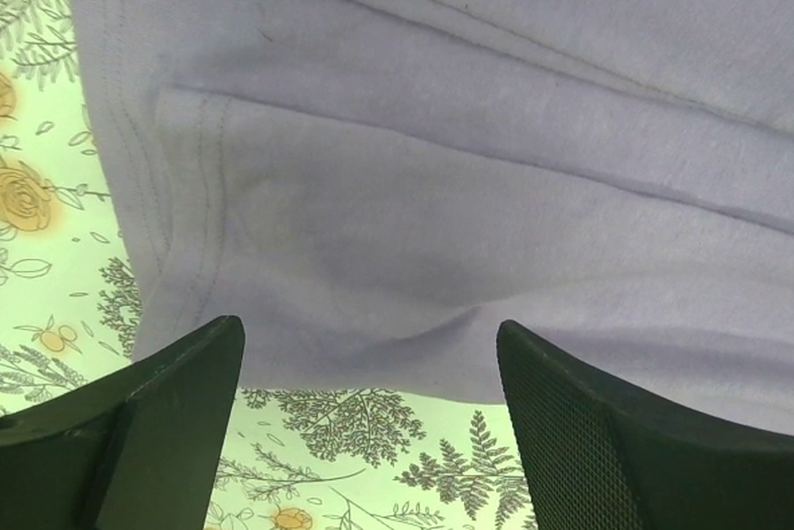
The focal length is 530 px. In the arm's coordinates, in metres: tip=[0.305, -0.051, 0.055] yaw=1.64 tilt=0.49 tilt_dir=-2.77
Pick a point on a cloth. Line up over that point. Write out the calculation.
Cloth: at (346, 176)
Where the gripper would land: (384, 276)
Error right in the picture ≈ -0.013 m
Error up in the picture ≈ 0.035 m
Picture right, in the arm's axes = (cos(yaw), sin(yaw)) = (cos(1.64), sin(1.64)) = (-0.069, 0.998)
Picture up, in the arm's axes = (-sin(yaw), cos(yaw)) = (-0.998, -0.069)
Move = error right · picture right + error up · picture up = -0.013 · (-0.069, 0.998) + 0.035 · (-0.998, -0.069) = (-0.034, -0.015) m
New position = tip + move = (0.305, -0.051) + (-0.034, -0.015) = (0.271, -0.066) m
Length of the move = √((-0.034)² + (-0.015)²) = 0.037 m
Lined up already (within 0.02 m)? 0.037 ≥ 0.02, so no
